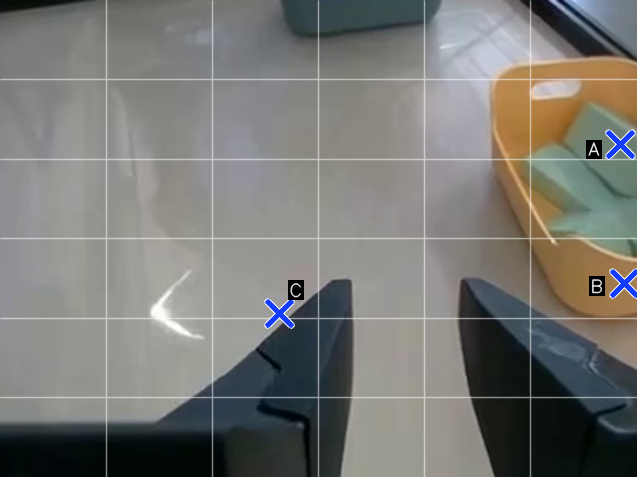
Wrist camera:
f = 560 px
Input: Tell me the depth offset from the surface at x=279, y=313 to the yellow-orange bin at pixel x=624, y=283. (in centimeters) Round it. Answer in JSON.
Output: {"answer_cm": -5}
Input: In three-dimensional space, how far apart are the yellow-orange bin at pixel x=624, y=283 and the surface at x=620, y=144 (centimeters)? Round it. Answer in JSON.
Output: {"answer_cm": 10}
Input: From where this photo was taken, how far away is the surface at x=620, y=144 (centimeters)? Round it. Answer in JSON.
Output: {"answer_cm": 30}
